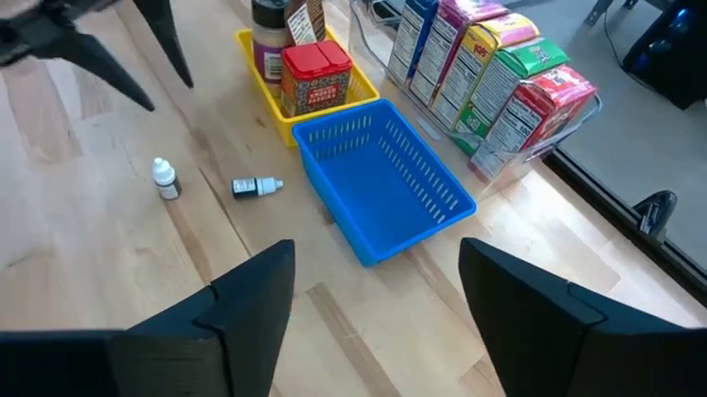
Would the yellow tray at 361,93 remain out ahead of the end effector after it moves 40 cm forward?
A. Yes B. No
B.

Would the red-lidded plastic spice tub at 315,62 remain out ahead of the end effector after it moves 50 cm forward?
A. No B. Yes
A.

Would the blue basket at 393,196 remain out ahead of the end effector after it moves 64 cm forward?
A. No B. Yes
A.

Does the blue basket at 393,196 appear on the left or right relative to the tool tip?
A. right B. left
A.

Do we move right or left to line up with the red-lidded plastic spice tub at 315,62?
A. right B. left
B.

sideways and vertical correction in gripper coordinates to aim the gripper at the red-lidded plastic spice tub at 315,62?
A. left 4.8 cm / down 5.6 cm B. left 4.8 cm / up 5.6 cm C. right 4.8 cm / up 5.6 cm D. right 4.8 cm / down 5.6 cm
B.

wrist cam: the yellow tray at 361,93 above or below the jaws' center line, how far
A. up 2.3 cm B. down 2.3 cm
A.

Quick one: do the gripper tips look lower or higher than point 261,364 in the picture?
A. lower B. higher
B.

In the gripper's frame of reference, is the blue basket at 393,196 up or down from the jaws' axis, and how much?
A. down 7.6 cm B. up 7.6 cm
A.

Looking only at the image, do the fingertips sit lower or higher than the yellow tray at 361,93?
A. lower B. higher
A.

